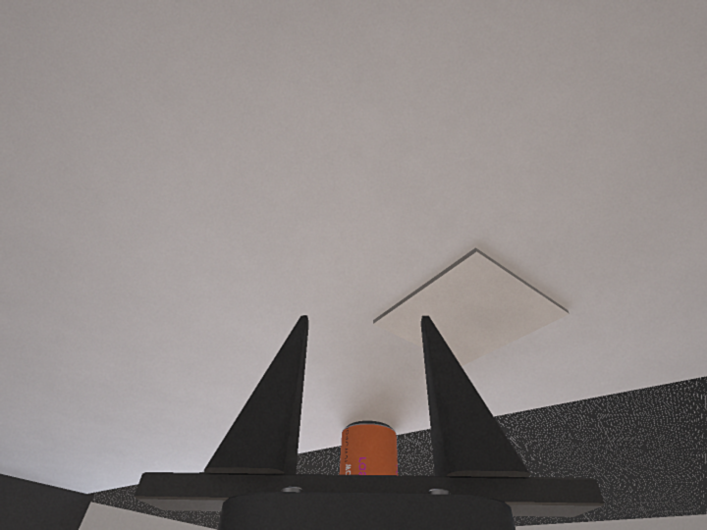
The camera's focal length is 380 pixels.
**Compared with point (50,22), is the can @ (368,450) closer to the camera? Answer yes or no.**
No.

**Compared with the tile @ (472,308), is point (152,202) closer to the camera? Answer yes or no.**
Yes.

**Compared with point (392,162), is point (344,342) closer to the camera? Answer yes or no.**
No.

